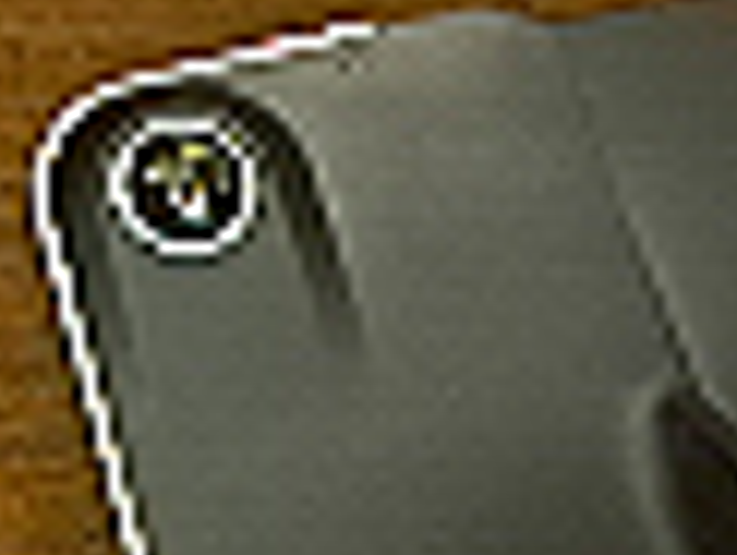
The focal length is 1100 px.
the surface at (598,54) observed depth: 55.0 cm
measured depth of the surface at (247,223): 45.5 cm
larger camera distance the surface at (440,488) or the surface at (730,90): the surface at (730,90)
